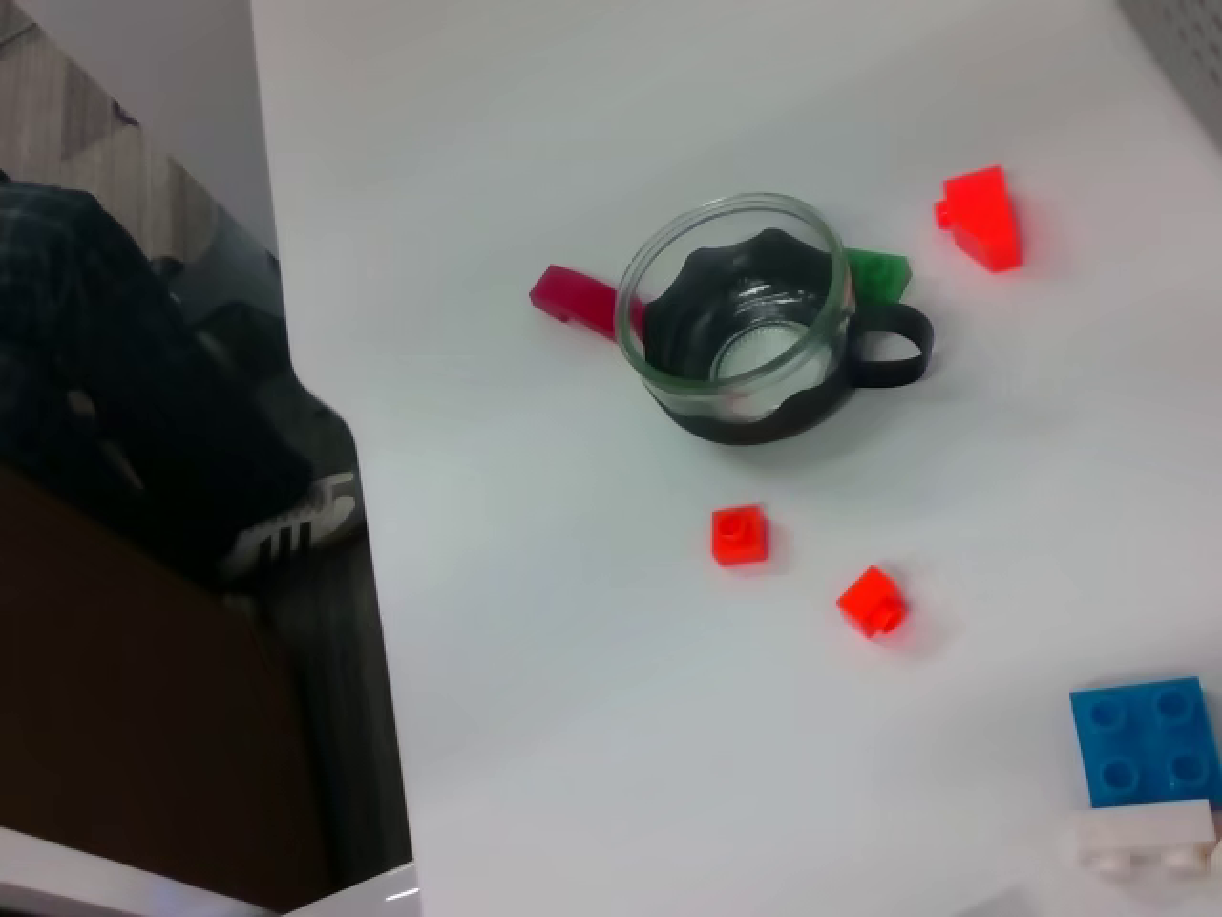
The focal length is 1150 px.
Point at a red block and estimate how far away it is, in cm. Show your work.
Pixel: (978, 211)
Edges: (963, 176), (991, 270)
Size in the image = √((991 - 963)² + (270 - 176)²) = 98 px
Physical size ≈ 3.4 cm
Depth = focal length · physical size / size in the image = 1150 · 3.4 / 98 = 39.9 cm
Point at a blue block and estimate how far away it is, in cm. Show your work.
Pixel: (1142, 734)
Edges: (1139, 684), (1154, 802)
Size in the image = √((1154 - 1139)² + (802 - 684)²) = 119 px
Physical size ≈ 2.9 cm
Depth = focal length · physical size / size in the image = 1150 · 2.9 / 119 = 28.0 cm
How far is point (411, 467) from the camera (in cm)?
44.3
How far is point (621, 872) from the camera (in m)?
0.33
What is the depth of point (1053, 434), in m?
0.35
